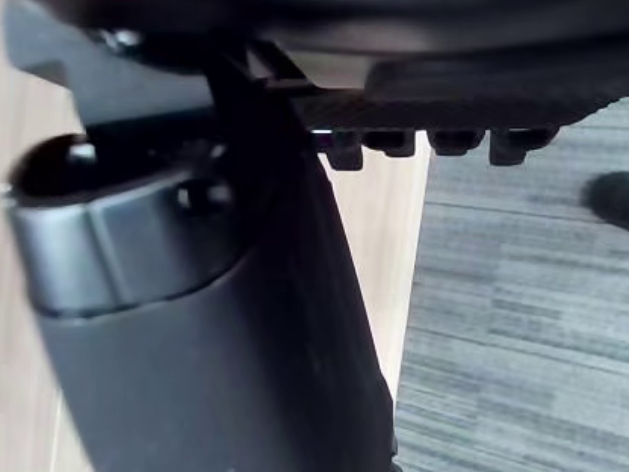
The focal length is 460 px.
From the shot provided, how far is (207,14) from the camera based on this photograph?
52mm

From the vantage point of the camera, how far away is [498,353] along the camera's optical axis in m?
0.601

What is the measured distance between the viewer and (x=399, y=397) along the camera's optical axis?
0.672 m

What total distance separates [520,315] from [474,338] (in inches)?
2.89

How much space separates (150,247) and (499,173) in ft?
2.084

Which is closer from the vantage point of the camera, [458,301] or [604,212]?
[604,212]

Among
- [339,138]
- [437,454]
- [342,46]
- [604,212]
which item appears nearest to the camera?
[342,46]

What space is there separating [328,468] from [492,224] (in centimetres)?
61.0

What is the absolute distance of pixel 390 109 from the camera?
0.083 m

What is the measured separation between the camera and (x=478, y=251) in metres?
0.626

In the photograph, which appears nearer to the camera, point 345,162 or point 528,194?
point 345,162

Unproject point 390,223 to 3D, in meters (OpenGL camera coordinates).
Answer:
(0.108, 0.016, -0.643)

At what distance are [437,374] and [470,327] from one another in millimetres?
86

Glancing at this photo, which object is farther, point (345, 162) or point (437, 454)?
point (437, 454)

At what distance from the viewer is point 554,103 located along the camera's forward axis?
71 millimetres

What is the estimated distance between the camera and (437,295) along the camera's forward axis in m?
0.652

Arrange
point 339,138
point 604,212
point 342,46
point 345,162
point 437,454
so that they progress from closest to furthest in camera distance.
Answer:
1. point 342,46
2. point 339,138
3. point 345,162
4. point 604,212
5. point 437,454

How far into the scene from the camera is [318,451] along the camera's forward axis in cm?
6.0

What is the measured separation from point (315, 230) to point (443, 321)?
2.048 ft

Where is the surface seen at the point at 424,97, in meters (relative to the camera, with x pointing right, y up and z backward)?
(0.017, 0.021, -0.069)

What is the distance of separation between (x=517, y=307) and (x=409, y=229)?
190 millimetres

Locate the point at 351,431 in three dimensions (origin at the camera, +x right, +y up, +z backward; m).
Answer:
(0.005, -0.028, -0.064)

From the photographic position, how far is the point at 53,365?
5.8cm
